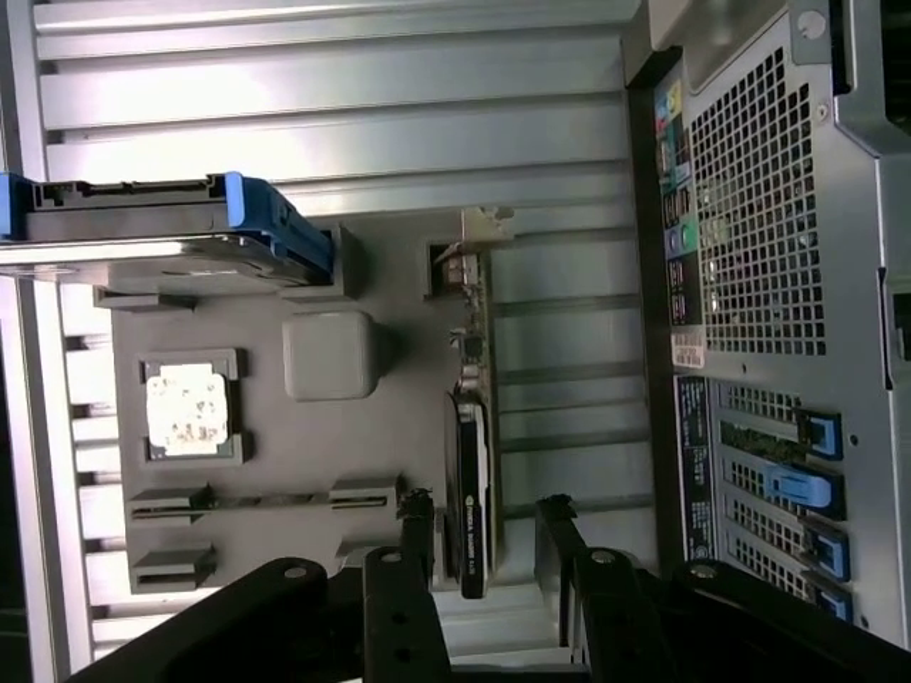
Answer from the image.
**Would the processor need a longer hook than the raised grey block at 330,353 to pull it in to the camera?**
yes

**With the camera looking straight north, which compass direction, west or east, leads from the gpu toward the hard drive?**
west

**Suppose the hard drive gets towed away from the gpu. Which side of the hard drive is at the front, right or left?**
left

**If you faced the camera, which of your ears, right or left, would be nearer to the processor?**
right

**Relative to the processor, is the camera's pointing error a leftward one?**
no

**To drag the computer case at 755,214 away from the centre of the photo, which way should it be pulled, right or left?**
right

